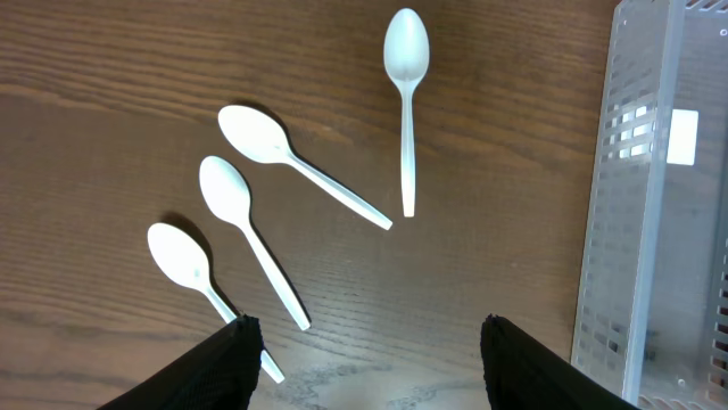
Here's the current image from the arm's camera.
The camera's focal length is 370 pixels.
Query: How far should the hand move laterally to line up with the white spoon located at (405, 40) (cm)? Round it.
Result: Right 3 centimeters.
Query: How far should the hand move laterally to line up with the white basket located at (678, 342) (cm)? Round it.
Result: Right 26 centimeters.
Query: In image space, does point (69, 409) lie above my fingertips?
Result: No.
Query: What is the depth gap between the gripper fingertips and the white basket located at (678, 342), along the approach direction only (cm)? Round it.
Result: Roughly 15 centimeters.
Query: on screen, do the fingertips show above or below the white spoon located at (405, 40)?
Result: Below.
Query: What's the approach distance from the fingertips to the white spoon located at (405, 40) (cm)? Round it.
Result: Roughly 26 centimeters.
